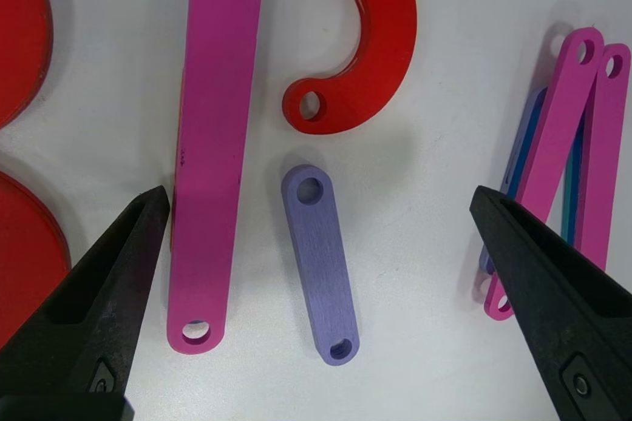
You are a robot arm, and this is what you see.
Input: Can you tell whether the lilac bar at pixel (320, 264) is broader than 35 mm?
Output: No.
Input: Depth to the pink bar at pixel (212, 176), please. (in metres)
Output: ~0.124 m.
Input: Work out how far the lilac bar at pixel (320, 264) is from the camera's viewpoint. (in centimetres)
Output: ~14.9 cm.
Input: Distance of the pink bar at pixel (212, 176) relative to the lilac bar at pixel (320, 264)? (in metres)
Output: ~0.054 m.
